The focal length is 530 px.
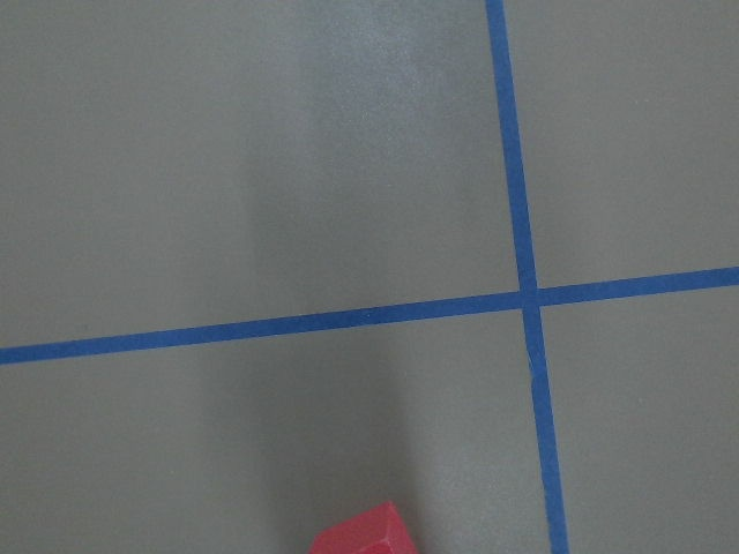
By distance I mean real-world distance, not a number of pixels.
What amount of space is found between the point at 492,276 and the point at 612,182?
8.6 centimetres

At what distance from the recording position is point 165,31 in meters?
0.328

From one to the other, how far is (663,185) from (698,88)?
0.058 meters

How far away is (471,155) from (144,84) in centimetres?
20.5

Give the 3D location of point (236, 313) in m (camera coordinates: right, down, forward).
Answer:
(-0.081, 0.023, 0.322)

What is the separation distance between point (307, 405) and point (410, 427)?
0.062m

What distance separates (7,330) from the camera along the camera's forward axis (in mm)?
334

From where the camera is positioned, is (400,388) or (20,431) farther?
(20,431)

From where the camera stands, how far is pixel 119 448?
32.7 centimetres

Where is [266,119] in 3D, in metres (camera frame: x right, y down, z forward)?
(-0.063, -0.094, 0.322)

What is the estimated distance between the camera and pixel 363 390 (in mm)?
314

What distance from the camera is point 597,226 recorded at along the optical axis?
11.96 inches

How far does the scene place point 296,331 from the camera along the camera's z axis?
0.318 m

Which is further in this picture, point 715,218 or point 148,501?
point 148,501

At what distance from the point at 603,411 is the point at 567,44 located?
0.211m

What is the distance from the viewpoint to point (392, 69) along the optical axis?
316 millimetres

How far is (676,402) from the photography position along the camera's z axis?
0.299 metres

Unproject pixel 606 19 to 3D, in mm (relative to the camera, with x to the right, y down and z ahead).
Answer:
(136, -147, 305)

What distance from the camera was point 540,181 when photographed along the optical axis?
30.7 centimetres

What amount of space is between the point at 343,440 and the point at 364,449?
13 mm
